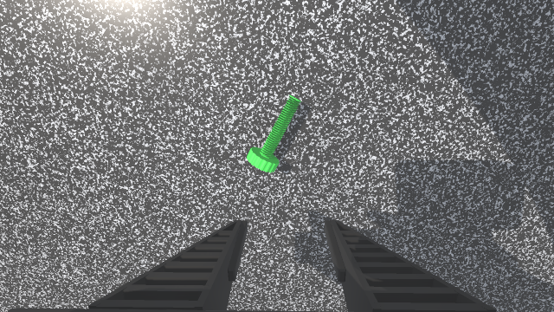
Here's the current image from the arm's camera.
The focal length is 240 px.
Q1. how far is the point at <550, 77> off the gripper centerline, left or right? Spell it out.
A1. Right fifteen centimetres.

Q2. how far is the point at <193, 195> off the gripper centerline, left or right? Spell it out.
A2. Left six centimetres.

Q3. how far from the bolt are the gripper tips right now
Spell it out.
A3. Five centimetres.

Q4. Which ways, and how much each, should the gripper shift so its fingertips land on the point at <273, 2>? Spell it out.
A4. Left one centimetre, then up ten centimetres, then forward six centimetres.

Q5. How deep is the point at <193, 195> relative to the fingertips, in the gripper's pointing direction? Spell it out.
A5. Six centimetres.

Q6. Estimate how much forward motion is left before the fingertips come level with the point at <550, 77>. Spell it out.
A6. Six centimetres.

